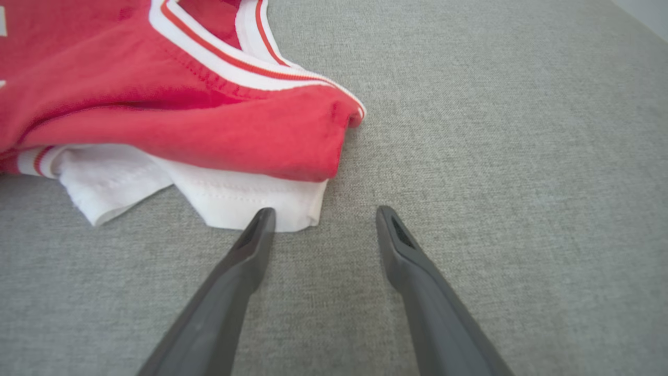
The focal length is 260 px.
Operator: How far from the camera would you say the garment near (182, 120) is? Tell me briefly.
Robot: It's roughly 97 mm from the lens.
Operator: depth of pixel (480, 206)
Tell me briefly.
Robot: The camera is 112 mm from pixel (480, 206).
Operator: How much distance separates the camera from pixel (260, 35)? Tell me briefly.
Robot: Estimated at 163 mm.
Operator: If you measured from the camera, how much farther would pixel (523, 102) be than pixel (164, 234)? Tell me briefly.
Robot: Close to 28 mm.
